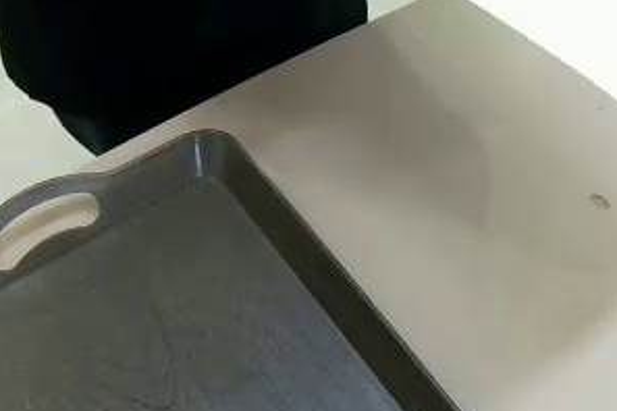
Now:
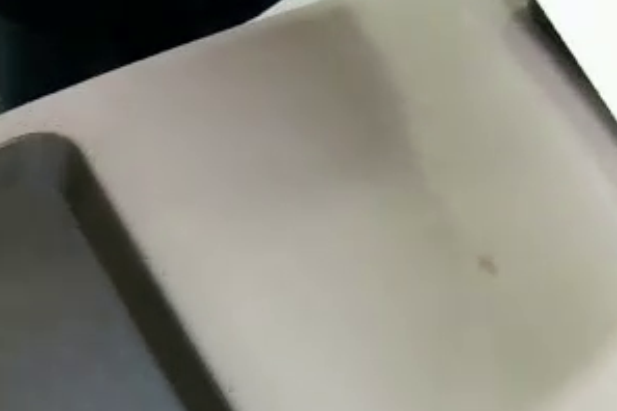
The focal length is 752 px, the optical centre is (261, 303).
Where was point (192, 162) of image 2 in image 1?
[331, 146]
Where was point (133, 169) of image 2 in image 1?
[282, 156]
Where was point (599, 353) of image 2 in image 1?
out of view
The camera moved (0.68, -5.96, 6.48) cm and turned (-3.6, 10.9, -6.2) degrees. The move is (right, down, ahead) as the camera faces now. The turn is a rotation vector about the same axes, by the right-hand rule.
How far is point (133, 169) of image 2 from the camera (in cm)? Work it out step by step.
Same point in image 1: (282, 156)
Lens distortion: small
Without the rotation = (282, 156) rotated by (3.6, -10.9, 6.2) degrees = (156, 100)
Parallax in y = 100 - 169 = -69 px
Pixels from centre = 100 - 303 = -203 px
Depth = (focal length * move down - pixels from centre * move ahead) / parallax = (752 * (-5.96) - (-203) * 6.48) / (-69) = (-4481.92 - (-1315.44)) / (-69) = -3166.48 / (-69) = 45.9 cm
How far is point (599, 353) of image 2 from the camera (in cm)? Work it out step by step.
Same point in image 1: out of view, so can't triangulate
Estimated depth: about 49.2 cm
